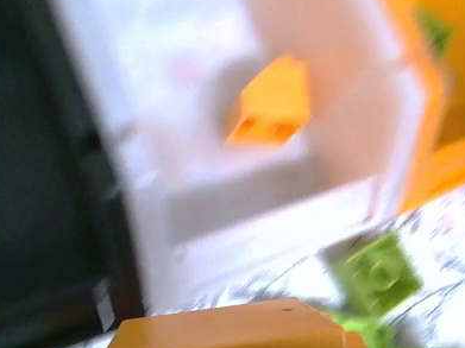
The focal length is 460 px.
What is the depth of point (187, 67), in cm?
23.7
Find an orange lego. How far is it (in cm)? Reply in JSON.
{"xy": [270, 112], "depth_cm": 20.8}
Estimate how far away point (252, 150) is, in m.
0.236
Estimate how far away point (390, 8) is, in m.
0.183
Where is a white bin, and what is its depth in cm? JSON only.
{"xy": [171, 13], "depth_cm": 24.2}
